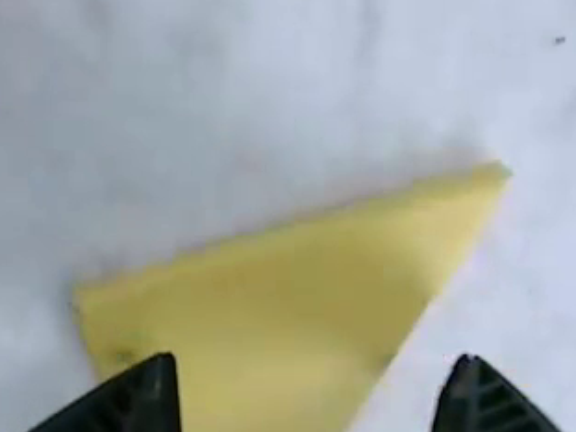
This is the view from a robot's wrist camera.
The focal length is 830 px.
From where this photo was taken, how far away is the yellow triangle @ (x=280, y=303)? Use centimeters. Roughly 13.6 centimeters.
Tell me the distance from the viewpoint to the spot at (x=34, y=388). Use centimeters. Roughly 14.3 centimeters.
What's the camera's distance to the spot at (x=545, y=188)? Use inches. Roughly 5.3 inches.
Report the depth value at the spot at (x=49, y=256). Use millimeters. Roughly 137 millimeters.
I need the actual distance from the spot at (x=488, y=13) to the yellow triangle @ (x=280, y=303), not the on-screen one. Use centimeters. Roughly 5.4 centimeters.
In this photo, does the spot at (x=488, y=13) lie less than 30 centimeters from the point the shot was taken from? Yes.
